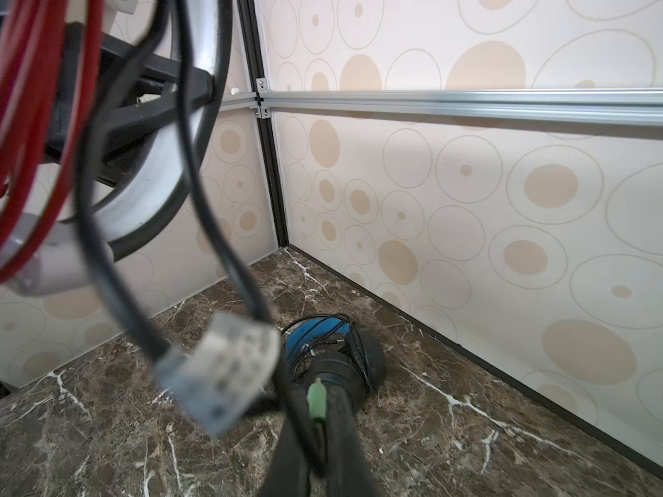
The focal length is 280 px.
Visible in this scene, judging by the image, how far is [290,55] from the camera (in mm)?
632

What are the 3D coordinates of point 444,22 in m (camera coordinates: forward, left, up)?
(0.402, -0.159, 0.302)

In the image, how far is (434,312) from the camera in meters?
0.63

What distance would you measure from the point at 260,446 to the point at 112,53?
488 millimetres

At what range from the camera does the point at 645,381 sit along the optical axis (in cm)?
40.6

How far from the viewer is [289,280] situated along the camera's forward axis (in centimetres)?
76.7

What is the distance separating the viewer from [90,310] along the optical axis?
0.63 meters

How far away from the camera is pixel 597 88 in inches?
12.80

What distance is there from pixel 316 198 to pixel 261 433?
525 mm

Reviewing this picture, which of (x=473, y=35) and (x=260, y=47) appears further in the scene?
(x=260, y=47)

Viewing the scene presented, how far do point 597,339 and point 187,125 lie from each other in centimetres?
57.5

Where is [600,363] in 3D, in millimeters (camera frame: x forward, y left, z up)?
(437, -399, -160)

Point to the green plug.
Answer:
(317, 398)

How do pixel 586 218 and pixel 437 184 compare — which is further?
pixel 437 184

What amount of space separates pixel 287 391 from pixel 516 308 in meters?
0.53

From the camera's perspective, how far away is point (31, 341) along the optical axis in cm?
57.1

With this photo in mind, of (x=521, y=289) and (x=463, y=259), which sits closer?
(x=521, y=289)

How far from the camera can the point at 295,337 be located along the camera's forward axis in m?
0.55
